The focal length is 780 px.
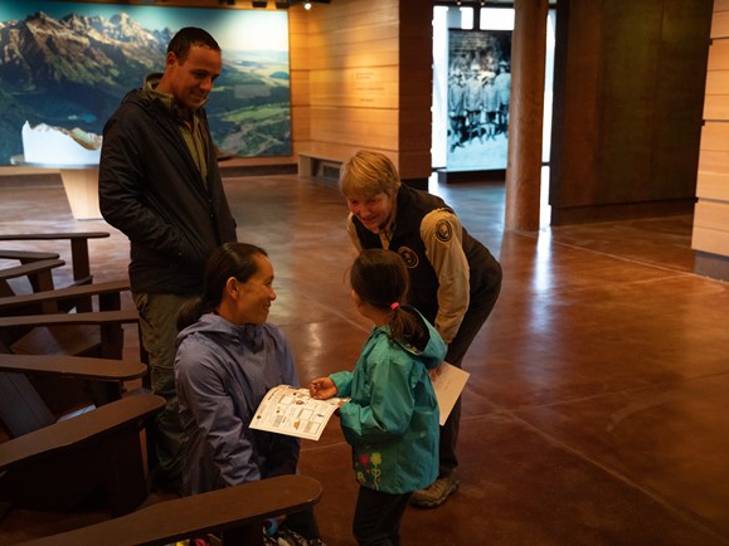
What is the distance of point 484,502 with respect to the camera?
279cm

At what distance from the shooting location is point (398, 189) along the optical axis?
2.37 meters

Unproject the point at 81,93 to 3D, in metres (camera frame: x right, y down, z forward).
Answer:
(-4.70, -2.98, 12.89)

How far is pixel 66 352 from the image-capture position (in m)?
3.32

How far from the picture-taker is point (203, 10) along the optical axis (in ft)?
43.9

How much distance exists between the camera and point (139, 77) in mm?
13330

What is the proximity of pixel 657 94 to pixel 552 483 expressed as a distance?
7159 mm

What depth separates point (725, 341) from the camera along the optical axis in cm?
458

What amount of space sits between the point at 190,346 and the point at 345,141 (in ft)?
34.8

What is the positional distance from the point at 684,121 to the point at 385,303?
8.30 m

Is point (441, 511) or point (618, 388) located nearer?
point (441, 511)

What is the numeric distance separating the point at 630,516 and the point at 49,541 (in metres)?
1.96

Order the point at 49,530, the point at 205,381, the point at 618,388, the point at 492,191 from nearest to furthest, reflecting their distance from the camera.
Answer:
the point at 205,381, the point at 49,530, the point at 618,388, the point at 492,191

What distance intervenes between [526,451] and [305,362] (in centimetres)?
148

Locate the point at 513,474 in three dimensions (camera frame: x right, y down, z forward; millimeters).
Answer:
(574, 781, 2995)

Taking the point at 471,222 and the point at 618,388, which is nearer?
the point at 618,388

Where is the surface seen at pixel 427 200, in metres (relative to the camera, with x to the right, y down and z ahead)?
(0.20, -0.23, 2.44)

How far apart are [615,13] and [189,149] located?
7004mm

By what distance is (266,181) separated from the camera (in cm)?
1317

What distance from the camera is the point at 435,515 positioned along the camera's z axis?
2.71 metres

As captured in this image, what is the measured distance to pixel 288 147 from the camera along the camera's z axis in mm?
14175

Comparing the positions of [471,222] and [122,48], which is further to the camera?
[122,48]

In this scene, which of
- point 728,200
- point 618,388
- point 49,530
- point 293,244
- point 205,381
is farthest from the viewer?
point 293,244
